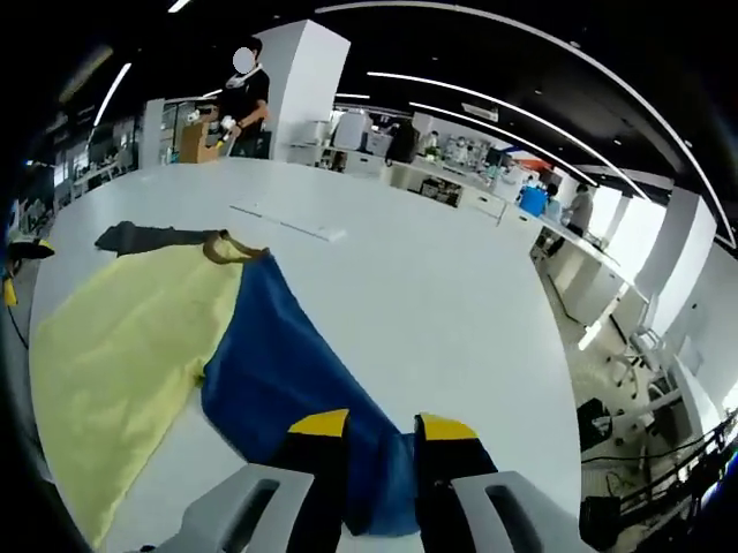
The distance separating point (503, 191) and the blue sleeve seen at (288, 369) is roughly 2.27 m.
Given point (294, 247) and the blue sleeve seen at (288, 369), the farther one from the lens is point (294, 247).
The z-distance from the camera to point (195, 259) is 0.28 m.
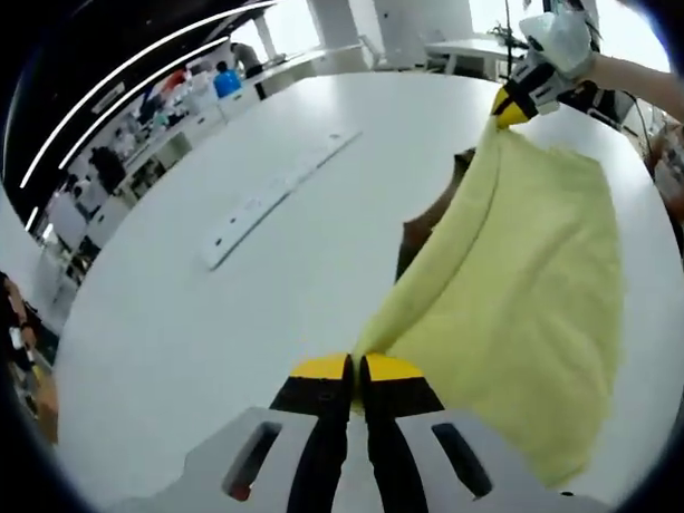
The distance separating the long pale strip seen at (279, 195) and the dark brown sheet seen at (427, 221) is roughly 0.18 m.
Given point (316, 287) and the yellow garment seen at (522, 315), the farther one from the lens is point (316, 287).
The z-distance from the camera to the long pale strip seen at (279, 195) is 0.27 m.
